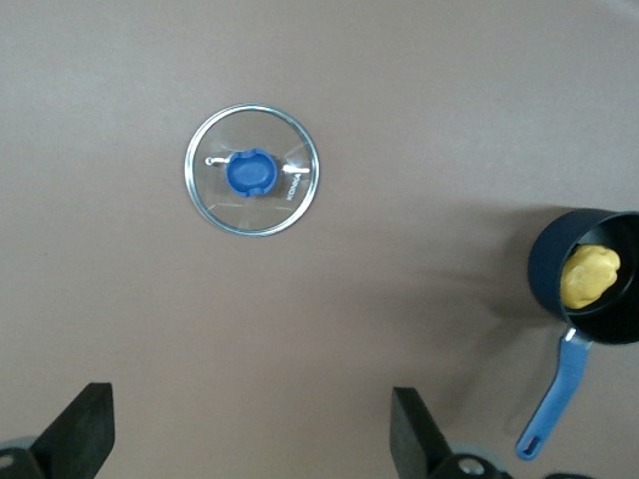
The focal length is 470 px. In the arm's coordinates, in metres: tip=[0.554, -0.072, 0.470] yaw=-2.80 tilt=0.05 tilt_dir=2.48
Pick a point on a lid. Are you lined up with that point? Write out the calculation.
Lid: pixel (252, 163)
Where the gripper would land: (266, 237)
Offset right in the image ~ -0.013 m
Offset up in the image ~ 0.098 m
Image right, in the arm's axes = (cos(yaw), sin(yaw)) = (cos(-2.80), sin(-2.80)) = (-0.942, -0.335)
Image up, in the arm's axes = (-sin(yaw), cos(yaw)) = (0.335, -0.942)
Move = offset right * image right + offset up * image up = -0.013 * (-0.942, -0.335) + 0.098 * (0.335, -0.942) = (0.045, -0.088) m
Target = tip + move = (0.554, -0.072) + (0.045, -0.088) = (0.599, -0.160) m
Distance to move = sqrt(0.045**2 + (-0.088)**2) = 0.099 m
Lined up (within 0.02 m)? 0.099 >= 0.02, so no
